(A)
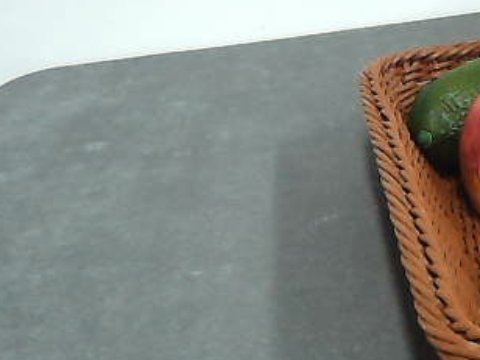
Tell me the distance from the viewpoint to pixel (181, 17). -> 0.72 m or so.
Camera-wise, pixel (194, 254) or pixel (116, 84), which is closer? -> Closer: pixel (194, 254)
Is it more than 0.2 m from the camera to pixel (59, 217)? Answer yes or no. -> yes
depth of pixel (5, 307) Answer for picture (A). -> Close to 0.37 m.
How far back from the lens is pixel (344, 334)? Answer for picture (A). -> Depth: 0.31 m.
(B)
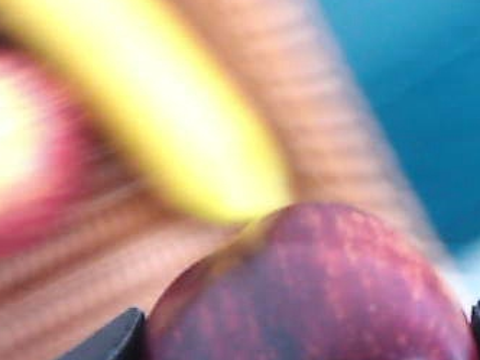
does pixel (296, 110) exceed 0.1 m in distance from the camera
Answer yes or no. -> yes
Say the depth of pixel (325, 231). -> Roughly 0.12 m from the viewpoint.
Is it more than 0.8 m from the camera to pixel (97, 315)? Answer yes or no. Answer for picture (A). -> no
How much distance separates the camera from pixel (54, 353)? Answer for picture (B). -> Its depth is about 0.27 m.
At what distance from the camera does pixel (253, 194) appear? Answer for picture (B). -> 0.25 m.
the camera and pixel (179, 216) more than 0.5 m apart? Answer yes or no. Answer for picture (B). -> no
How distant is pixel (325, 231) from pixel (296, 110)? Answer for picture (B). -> About 0.13 m.
